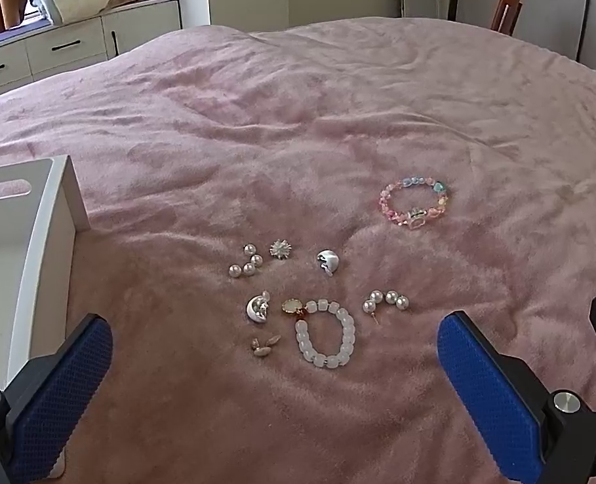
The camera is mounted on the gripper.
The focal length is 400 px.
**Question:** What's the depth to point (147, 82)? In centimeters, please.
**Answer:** roughly 68.4 cm

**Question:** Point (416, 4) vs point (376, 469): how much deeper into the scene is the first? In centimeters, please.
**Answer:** roughly 177.4 cm

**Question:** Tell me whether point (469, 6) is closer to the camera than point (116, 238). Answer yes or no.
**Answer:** no

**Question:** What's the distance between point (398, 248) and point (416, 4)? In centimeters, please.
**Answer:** roughly 223.4 cm

